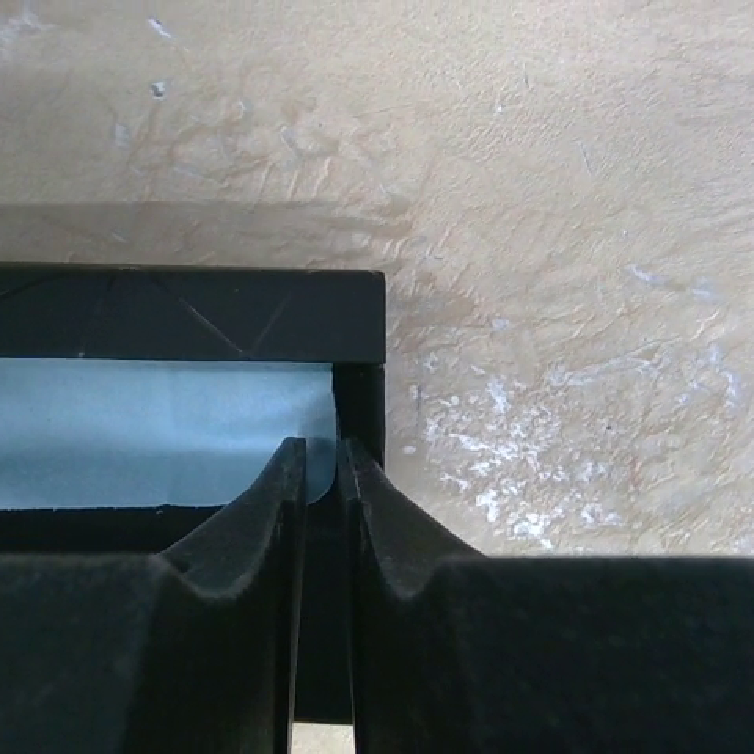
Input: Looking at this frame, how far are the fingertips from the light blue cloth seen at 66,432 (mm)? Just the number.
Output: 64
